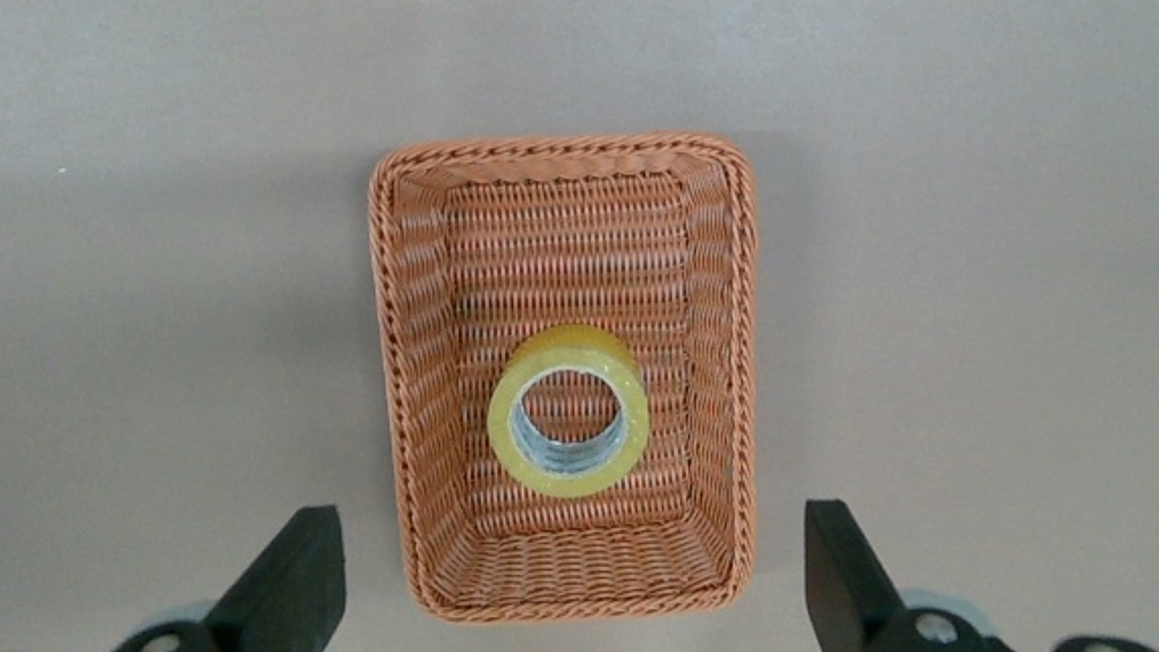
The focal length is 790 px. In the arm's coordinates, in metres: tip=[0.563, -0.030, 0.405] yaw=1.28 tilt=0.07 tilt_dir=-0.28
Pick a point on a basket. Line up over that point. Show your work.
Basket: at (506, 238)
Spot straight below the gripper: (604, 213)
Gap right in the picture ~ -0.069 m
Gap up in the picture ~ -0.017 m
Picture right, in the arm's axes = (cos(yaw), sin(yaw)) = (cos(1.28), sin(1.28)) = (0.287, 0.958)
Picture up, in the arm's axes = (-sin(yaw), cos(yaw)) = (-0.958, 0.287)
Move = gap right * picture right + gap up * picture up = -0.069 * (0.287, 0.958) + (-0.017) * (-0.958, 0.287) = (-0.004, -0.071) m
Target = tip + move = (0.563, -0.030) + (-0.004, -0.071) = (0.559, -0.101) m
Distance to move = sqrt((-0.004)**2 + (-0.071)**2) = 0.071 m
Lined up before the move (within 0.02 m)? 0.071 >= 0.02, so no
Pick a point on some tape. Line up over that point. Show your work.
Tape: at (565, 470)
Spot straight below the gripper: (604, 213)
Gap right in the picture ~ -0.030 m
Gap up in the picture ~ -0.179 m
Picture right, in the arm's axes = (cos(yaw), sin(yaw)) = (cos(1.28), sin(1.28)) = (0.287, 0.958)
Picture up, in the arm's axes = (-sin(yaw), cos(yaw)) = (-0.958, 0.287)
Move = gap right * picture right + gap up * picture up = -0.030 * (0.287, 0.958) + (-0.179) * (-0.958, 0.287) = (0.163, -0.080) m
Target = tip + move = (0.563, -0.030) + (0.163, -0.080) = (0.726, -0.110) m
Distance to move = sqrt(0.163**2 + (-0.080)**2) = 0.182 m
Lined up before the move (within 0.02 m)? 0.182 >= 0.02, so no
